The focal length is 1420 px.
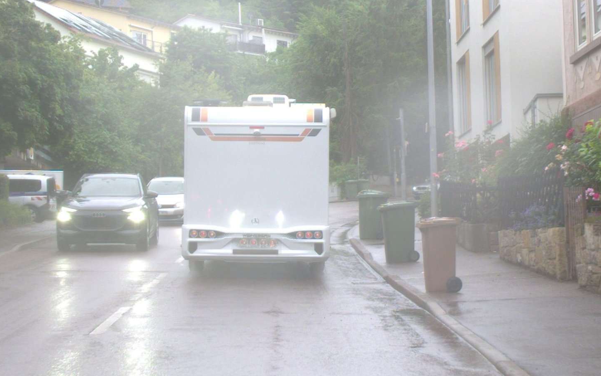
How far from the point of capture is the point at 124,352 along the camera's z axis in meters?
12.5

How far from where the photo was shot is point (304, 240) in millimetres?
20928

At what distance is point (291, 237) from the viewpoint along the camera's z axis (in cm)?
2095

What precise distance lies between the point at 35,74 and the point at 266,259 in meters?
14.3

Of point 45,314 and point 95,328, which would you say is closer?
point 95,328

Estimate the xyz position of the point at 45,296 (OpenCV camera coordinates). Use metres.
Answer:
(-3.37, 1.42, 18.72)

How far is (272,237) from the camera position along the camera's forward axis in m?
20.9

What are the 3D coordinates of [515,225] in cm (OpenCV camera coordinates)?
(343, 59, 2272)

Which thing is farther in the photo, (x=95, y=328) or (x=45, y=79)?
(x=45, y=79)

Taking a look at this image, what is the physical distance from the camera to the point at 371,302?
57.2 feet

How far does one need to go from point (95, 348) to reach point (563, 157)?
11828 mm

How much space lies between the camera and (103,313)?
1623 cm

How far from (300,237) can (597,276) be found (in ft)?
18.0

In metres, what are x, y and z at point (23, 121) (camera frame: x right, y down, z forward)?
(-6.73, -1.60, 34.39)

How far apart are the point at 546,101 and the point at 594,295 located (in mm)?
15800

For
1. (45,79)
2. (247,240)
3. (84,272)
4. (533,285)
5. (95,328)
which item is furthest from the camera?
(45,79)

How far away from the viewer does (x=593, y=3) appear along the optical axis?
26.1 metres

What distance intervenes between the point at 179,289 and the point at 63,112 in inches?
658

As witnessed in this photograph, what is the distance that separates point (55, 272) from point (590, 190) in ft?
28.1

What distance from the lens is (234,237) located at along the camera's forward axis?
20.9 meters

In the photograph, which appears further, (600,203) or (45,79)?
(45,79)

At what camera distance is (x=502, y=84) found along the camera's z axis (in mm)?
39485

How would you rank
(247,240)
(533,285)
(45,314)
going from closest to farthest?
(45,314)
(533,285)
(247,240)
